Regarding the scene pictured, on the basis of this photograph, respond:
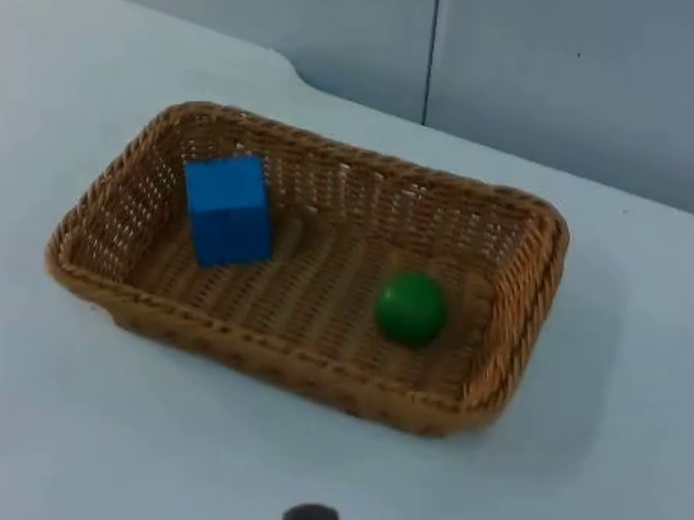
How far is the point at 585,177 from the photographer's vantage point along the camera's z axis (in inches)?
28.96

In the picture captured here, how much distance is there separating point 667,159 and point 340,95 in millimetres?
265

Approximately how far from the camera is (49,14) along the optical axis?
2.695 feet

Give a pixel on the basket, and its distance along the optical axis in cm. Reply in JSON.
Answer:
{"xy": [277, 348], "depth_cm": 50.2}

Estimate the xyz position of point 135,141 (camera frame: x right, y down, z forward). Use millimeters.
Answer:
(-142, -80, 617)

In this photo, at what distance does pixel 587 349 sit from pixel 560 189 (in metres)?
0.15

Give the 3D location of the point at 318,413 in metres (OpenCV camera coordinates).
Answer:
(-0.017, 0.093, 0.553)

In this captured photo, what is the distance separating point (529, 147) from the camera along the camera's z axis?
73.8 centimetres

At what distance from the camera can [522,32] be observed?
0.67 meters

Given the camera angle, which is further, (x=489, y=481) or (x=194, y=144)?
(x=194, y=144)

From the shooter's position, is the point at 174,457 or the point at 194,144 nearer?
the point at 174,457

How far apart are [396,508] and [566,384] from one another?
0.451 ft

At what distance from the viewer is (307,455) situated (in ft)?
1.75

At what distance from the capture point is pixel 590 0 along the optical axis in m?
0.63

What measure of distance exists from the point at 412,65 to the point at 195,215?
0.25 meters

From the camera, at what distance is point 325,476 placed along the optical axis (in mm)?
524

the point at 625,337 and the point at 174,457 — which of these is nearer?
the point at 174,457

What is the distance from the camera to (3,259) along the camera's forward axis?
62.9cm
